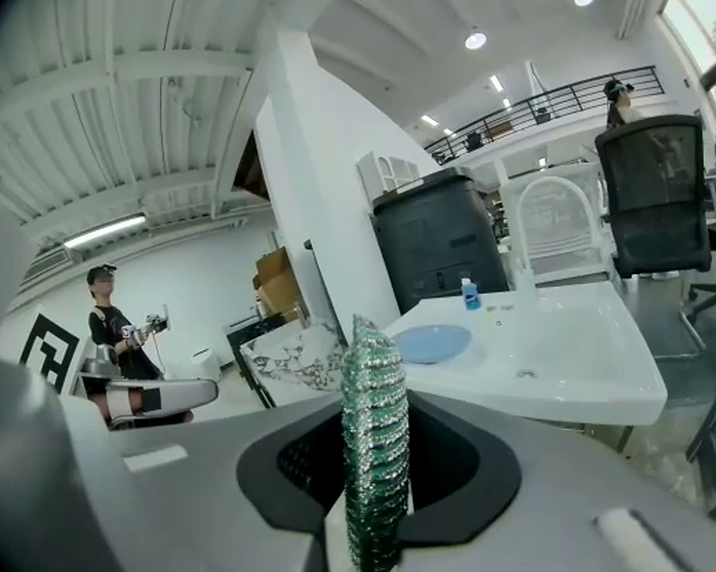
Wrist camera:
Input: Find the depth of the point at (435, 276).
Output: About 0.94 m from the camera.
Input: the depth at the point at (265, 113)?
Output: 1.63 m from the camera.
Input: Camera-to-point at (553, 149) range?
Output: It's about 3.02 m away.
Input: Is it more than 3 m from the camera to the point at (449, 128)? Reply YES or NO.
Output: YES
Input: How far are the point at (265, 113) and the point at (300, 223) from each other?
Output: 1.20 m
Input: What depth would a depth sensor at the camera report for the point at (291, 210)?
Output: Around 1.74 m.
